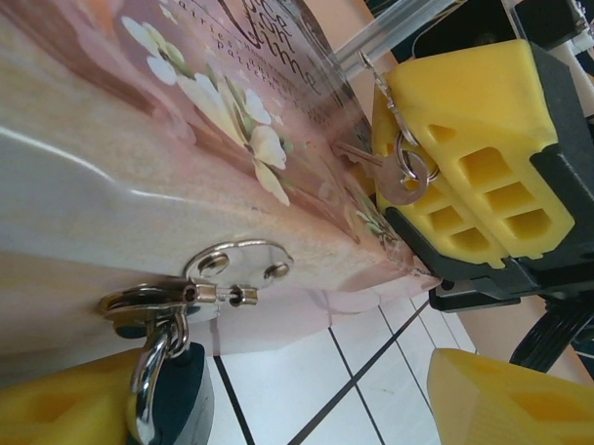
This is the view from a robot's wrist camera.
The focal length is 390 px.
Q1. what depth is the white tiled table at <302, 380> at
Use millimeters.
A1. About 188 mm.

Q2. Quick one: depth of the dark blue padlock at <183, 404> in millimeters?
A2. About 73 mm.

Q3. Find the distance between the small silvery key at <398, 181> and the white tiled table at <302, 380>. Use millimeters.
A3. About 124 mm.

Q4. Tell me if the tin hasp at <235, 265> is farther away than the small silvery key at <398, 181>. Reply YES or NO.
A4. NO.

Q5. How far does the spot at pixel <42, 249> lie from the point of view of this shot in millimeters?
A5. About 45 mm.

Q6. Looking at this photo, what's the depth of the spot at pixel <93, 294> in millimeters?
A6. About 61 mm.

